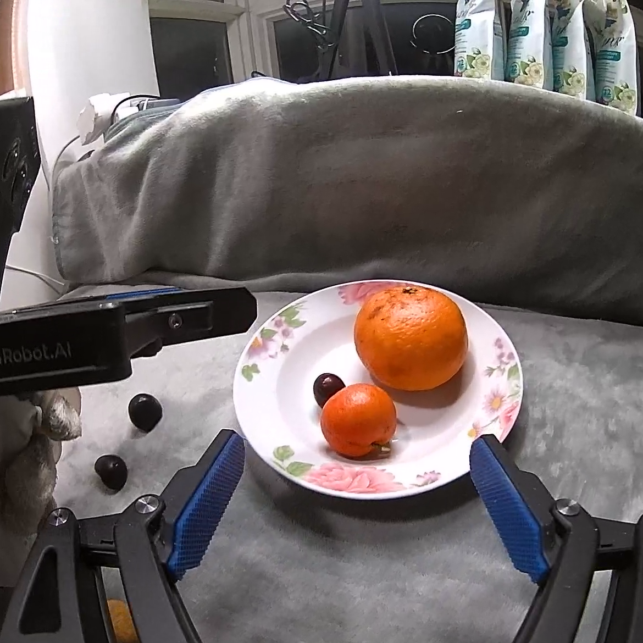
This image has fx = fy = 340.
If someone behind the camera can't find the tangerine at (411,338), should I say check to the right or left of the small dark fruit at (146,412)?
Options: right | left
right
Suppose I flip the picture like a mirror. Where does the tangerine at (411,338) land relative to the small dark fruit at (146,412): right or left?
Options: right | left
left
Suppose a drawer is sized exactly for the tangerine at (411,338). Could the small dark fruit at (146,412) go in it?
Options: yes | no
yes
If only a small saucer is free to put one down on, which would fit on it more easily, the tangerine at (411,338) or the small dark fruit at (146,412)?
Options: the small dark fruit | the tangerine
the small dark fruit
